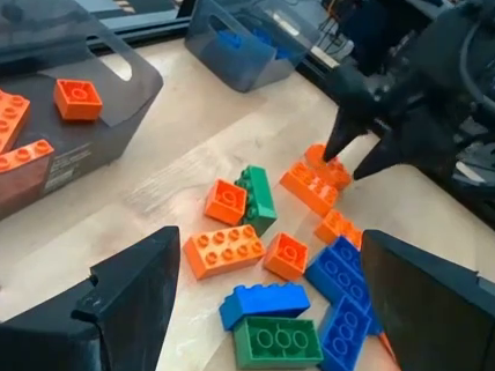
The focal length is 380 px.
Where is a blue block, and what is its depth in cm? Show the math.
Position in the image: (278, 299)
Endpoints: (219, 310), (305, 293)
Size in pixels = sqrt((305 - 219)**2 + (310 - 293)**2) = 88 px
Physical size ~ 7.1 cm
Distance from the camera = focal length * physical size / size in pixels = 380 * 7.1 / 88 = 30.7 cm
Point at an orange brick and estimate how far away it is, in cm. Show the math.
Position in the image: (227, 250)
Endpoints: (187, 259), (260, 240)
Size in pixels = sqrt((260 - 187)**2 + (259 - 240)**2) = 75 px
Physical size ~ 6.6 cm
Distance from the camera = focal length * physical size / size in pixels = 380 * 6.6 / 75 = 33.4 cm
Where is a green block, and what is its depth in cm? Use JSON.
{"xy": [275, 341], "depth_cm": 27.8}
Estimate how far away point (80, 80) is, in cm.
36.4
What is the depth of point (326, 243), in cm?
40.8
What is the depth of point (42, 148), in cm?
27.9
